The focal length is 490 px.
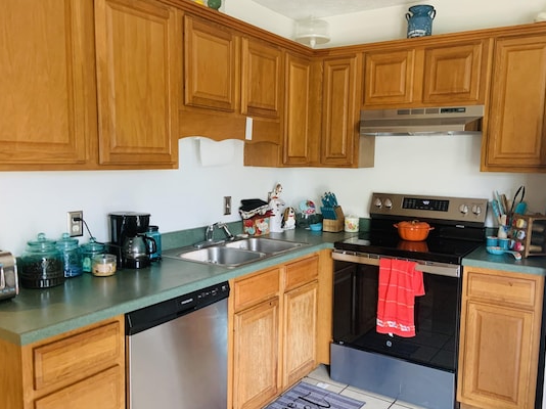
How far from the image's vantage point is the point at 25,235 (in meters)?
2.13

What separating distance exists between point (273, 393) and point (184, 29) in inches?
80.2

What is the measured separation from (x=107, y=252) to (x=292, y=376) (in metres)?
1.39

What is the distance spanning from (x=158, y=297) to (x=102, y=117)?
0.79 metres

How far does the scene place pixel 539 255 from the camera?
8.89 ft

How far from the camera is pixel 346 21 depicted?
365 cm

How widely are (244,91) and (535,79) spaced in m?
1.63

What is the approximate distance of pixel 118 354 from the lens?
1832mm

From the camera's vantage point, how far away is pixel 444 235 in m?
3.29

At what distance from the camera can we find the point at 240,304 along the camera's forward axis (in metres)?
2.46

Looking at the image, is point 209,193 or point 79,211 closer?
point 79,211

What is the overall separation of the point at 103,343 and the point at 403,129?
7.25ft

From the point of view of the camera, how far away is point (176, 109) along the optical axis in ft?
7.89

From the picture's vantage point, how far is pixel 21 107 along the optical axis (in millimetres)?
1787

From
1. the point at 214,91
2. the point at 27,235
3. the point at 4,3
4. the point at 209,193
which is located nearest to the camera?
the point at 4,3

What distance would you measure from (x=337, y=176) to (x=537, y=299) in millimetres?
1674

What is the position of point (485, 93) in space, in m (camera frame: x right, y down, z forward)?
(1.25, -0.65, 2.87)

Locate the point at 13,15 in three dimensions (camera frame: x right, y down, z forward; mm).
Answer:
(-920, -669, 1749)

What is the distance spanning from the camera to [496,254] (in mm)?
2782

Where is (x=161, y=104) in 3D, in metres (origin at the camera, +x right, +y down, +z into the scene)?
(-0.53, -0.47, 2.32)

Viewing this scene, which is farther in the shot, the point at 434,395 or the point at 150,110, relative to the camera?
the point at 434,395

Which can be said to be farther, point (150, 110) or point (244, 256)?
point (244, 256)

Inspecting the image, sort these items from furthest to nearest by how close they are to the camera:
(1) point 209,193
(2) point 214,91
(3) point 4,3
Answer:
(1) point 209,193, (2) point 214,91, (3) point 4,3
